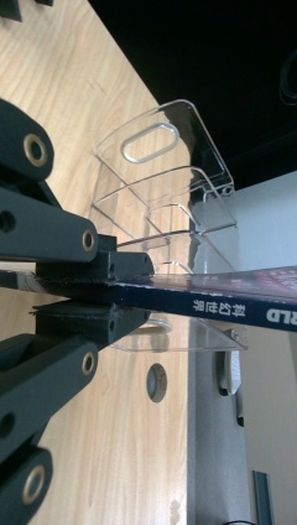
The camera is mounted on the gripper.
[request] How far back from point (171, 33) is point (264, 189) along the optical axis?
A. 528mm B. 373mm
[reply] A
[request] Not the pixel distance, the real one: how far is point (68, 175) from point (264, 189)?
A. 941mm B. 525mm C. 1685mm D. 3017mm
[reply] C
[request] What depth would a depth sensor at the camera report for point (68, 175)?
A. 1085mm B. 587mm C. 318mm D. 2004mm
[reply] C
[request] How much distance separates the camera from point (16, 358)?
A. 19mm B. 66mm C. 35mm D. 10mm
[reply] B
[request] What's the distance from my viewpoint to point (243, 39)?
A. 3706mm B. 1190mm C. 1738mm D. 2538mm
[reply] B
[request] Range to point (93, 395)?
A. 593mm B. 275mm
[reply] B
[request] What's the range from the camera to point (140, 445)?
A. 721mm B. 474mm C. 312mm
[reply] C
